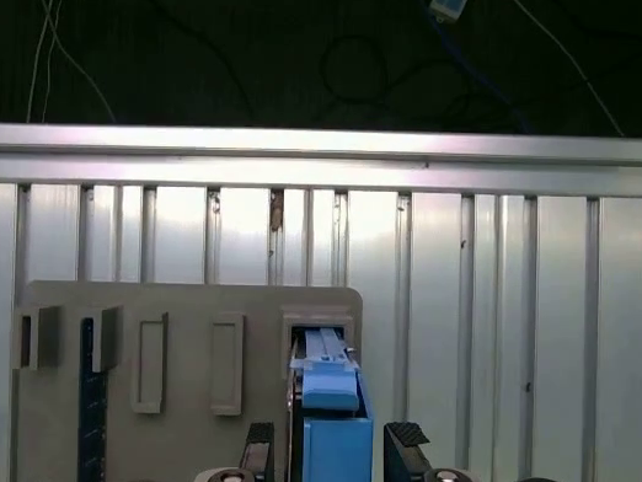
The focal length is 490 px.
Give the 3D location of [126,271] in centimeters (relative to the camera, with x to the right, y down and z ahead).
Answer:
(-12.2, 1.9, 29.9)

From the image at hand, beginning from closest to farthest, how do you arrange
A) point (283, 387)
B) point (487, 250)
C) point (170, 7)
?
1. point (283, 387)
2. point (487, 250)
3. point (170, 7)

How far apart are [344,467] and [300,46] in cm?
114.7

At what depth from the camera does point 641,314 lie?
312mm

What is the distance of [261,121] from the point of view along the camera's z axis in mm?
1157

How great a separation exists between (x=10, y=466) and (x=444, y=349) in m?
0.281

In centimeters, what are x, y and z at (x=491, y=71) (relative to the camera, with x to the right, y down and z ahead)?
(40.1, -39.9, 117.6)

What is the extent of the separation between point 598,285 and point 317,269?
0.583 ft

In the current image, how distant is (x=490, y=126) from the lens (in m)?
1.173

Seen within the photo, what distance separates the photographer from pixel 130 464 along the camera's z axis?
28.6 centimetres

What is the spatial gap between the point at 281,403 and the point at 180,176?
0.154 metres

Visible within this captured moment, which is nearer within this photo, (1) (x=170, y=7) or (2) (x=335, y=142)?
(2) (x=335, y=142)

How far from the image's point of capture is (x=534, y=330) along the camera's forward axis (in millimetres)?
310

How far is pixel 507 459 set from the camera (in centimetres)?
30.4

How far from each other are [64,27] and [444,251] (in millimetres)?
1204

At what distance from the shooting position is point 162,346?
0.283 meters

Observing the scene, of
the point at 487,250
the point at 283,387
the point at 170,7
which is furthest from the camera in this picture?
the point at 170,7

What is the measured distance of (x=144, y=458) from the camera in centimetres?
28.6

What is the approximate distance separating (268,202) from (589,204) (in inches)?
8.03

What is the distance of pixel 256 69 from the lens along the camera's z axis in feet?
3.798

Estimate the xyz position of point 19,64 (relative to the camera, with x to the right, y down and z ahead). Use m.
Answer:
(-0.724, -0.424, 1.143)

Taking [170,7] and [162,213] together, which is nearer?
[162,213]

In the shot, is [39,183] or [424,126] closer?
[39,183]
